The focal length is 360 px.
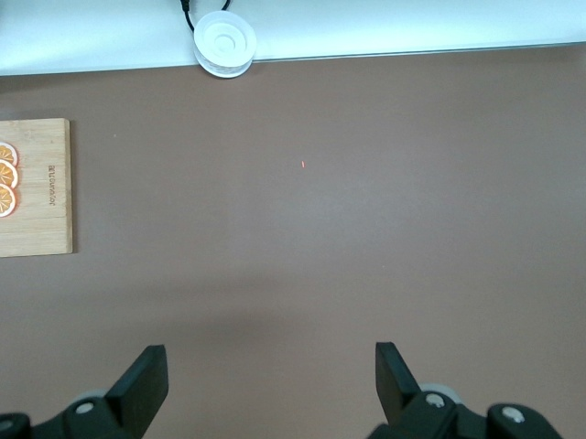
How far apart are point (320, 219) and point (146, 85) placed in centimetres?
39.7

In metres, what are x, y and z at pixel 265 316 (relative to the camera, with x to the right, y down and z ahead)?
(-0.051, 0.167, 0.616)

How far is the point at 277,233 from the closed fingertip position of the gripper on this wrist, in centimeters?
46.3

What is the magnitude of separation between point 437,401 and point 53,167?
696 mm

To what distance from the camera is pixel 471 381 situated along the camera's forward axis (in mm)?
615

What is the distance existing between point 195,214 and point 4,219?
32.1 cm

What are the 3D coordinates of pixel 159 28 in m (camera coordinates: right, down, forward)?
(-0.247, -0.351, 0.640)

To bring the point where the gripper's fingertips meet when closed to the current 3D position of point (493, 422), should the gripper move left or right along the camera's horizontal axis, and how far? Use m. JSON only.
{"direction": "right", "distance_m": 0.064}

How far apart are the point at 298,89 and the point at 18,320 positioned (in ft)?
2.084

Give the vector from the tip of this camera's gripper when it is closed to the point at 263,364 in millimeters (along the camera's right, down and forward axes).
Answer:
(-45, 189, 448)

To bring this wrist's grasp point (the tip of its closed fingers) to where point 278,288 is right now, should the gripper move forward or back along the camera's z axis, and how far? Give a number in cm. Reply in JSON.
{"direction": "forward", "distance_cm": 45.5}

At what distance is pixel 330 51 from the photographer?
25.23 inches

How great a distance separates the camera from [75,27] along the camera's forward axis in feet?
2.087

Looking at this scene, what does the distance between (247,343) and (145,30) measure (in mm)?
592

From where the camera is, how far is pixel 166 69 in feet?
2.092

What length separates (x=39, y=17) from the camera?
635mm

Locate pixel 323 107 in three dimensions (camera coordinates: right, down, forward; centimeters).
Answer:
(5.1, -20.5, 63.8)

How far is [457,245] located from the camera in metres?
0.628

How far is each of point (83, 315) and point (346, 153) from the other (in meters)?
0.541

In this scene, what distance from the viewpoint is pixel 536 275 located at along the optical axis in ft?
2.059

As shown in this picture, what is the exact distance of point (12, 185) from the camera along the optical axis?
59.9 cm

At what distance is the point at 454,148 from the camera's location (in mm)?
638
